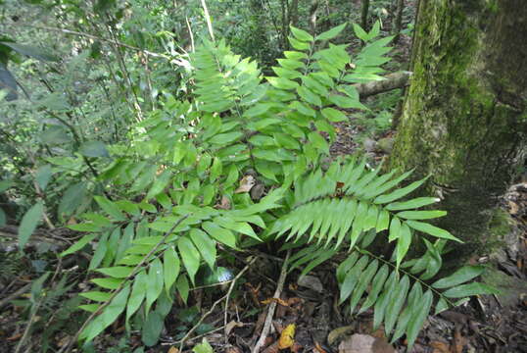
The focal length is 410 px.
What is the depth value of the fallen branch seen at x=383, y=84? 279 centimetres
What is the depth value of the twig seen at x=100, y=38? 217 centimetres
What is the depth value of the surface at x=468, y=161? 175 centimetres
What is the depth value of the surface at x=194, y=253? 165 centimetres
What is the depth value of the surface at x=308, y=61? 237 centimetres
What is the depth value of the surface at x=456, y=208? 187 centimetres
